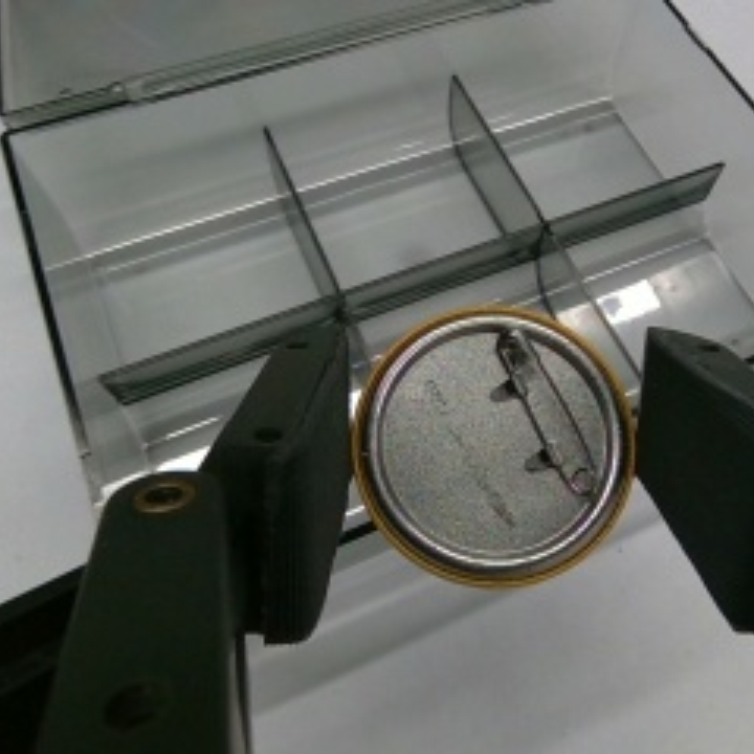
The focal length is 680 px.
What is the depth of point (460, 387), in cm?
10.0
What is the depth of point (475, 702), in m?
0.159
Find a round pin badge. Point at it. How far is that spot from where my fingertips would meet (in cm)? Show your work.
Where the fingertips would meet: at (510, 389), depth ≈ 11.2 cm
Round pin badge: at (494, 450), depth ≈ 9.8 cm
Ahead = object depth - fingertip depth = 9.8 - 11.2 = -1.4 cm
Right of the fingertips ≈ -0.3 cm
Down from the fingertips ≈ 0.9 cm
Straight-line distance = √(ahead² + right² + down²) = √((-1.4)² + (-0.3)² + 0.9²) = 1.7 cm
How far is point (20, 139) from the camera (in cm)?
16.2
